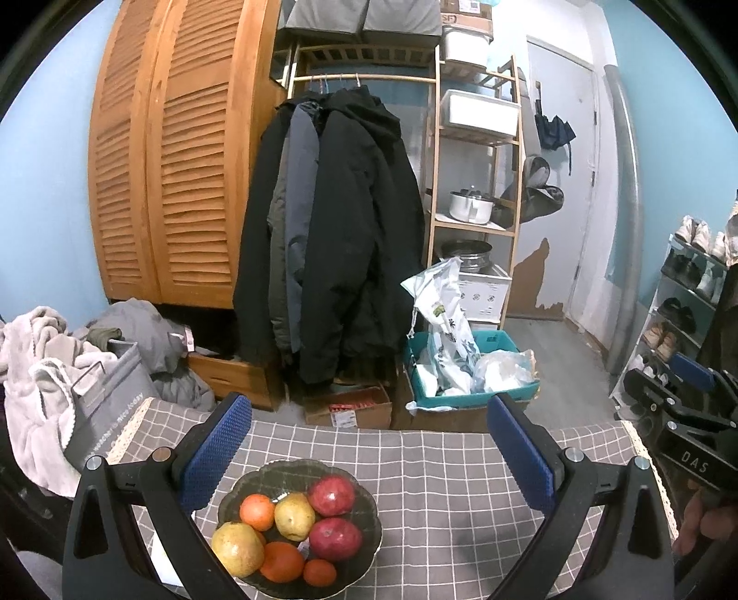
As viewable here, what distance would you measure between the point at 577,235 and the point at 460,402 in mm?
1666

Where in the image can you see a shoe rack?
(683, 314)

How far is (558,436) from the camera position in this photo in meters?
0.46

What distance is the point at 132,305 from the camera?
0.68 meters

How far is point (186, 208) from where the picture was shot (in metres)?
0.65

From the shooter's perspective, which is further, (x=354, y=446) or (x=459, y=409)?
(x=459, y=409)

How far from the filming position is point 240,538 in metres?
0.23

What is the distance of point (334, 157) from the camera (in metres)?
0.57

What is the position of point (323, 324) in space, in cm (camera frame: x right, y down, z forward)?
(-10.3, 2.9, 65.1)

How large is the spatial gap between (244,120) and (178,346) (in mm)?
706

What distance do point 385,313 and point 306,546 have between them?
22.27 inches

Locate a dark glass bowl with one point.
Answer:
(365,503)

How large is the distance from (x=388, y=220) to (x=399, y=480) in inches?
22.05

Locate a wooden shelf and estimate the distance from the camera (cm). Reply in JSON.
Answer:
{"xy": [475, 222], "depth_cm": 83.4}

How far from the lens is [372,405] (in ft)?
2.84

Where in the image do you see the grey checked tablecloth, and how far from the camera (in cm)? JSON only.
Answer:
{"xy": [438, 466], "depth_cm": 43.4}

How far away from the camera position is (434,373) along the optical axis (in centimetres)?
74.0

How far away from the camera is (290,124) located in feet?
1.87

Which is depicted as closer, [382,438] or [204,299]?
[382,438]

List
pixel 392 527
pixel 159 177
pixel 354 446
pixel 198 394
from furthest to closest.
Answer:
1. pixel 198 394
2. pixel 159 177
3. pixel 354 446
4. pixel 392 527

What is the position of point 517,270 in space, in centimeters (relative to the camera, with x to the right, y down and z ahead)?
(98.1, -26.8, 165.5)
